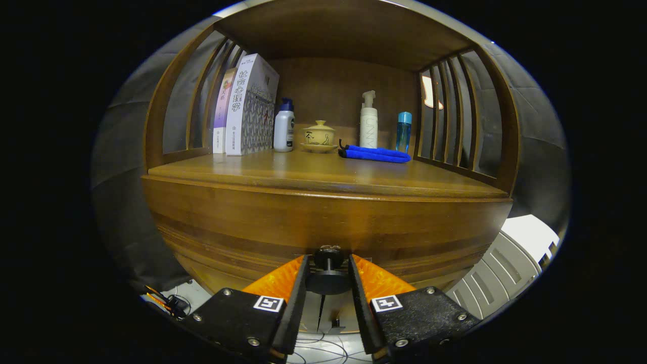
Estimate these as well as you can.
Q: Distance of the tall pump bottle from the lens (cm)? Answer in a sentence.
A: The estimated depth of the tall pump bottle from the camera is 35.6 cm.
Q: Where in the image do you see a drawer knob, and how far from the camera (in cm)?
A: x=327, y=275, 10.2 cm
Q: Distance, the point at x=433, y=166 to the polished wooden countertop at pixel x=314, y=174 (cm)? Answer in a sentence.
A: The polished wooden countertop at pixel x=314, y=174 lies at a distance from the point at x=433, y=166 of about 31.6 cm.
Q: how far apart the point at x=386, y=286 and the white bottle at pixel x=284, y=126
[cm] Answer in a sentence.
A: The point at x=386, y=286 and the white bottle at pixel x=284, y=126 sit about 34.0 cm from each other.
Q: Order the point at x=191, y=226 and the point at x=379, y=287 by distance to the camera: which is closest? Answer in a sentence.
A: In the depth comparison of the point at x=191, y=226 and the point at x=379, y=287, the closer one is the point at x=379, y=287.
